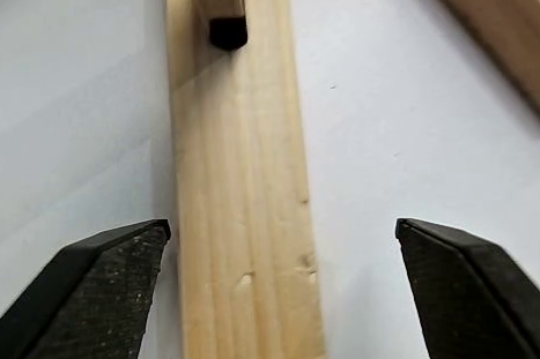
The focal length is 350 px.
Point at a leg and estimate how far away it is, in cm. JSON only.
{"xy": [244, 182], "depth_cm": 9.4}
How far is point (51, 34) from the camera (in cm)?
11.7
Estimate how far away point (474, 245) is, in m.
0.07
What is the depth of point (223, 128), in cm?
9.8
